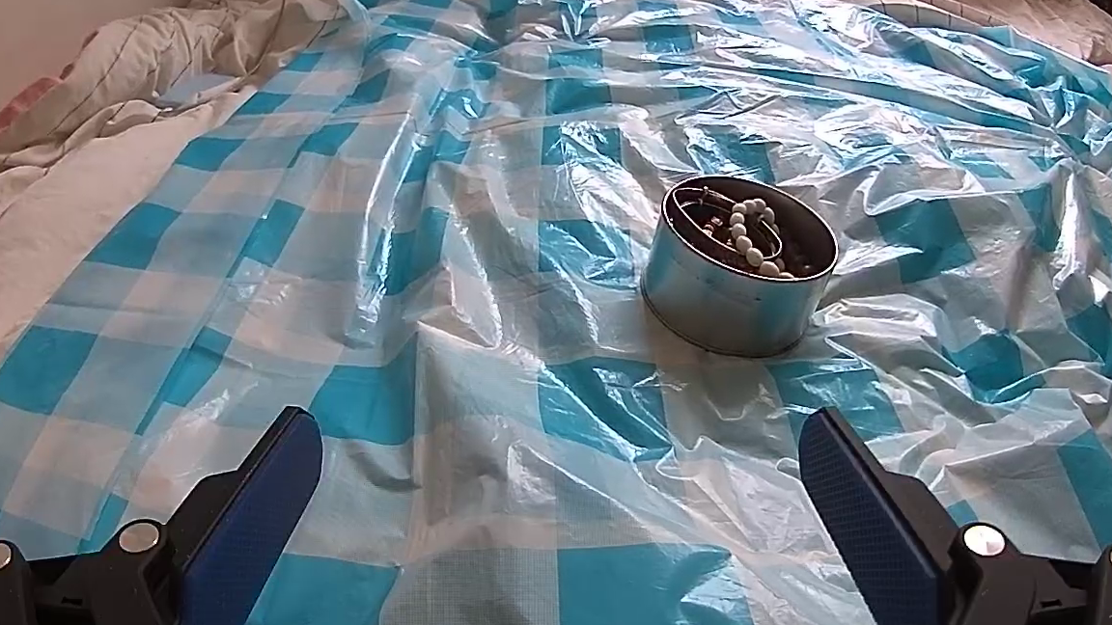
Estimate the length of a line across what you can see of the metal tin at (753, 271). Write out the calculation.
Physical span ≈ 8.9 cm
Opposite edges: (652, 243), (823, 290)
Span in pixels = √((823 − 652)² + (290 − 243)²) = 177 px
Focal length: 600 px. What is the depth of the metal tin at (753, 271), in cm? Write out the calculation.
Depth = focal length × physical span / span in pixels = 600 × 8.9 / 177 = 30.2 cm
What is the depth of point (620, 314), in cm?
29.8
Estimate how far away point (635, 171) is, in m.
0.41
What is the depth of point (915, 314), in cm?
30.0
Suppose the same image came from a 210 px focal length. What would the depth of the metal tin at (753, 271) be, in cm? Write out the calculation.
Depth = focal length × physical span / span in pixels = 210 × 8.9 / 177 = 10.6 cm
